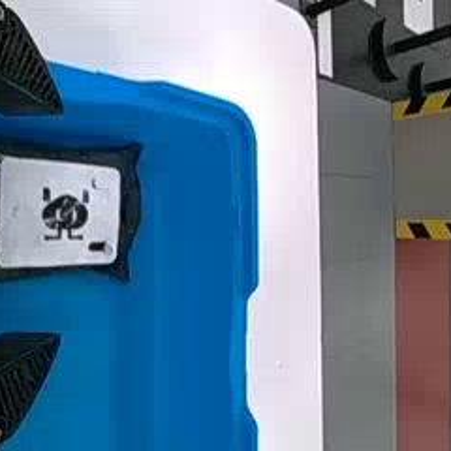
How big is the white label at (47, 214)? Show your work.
Actual size ≈ 6.3 cm
Opposite edges: (0, 212), (119, 218)
Size in the image = √((119 - 0)² + (218 - 212)²) = 119 px
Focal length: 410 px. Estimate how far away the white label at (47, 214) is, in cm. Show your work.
Distance = focal length · actual size / size in the image = 410 · 6.3 / 119 = 21.7 cm
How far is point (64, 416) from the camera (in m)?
0.260
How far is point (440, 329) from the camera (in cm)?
268.8
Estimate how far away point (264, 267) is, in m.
0.380
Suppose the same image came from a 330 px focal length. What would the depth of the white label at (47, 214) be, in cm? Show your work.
Distance = focal length · actual size / size in the image = 330 · 6.3 / 119 = 17.5 cm
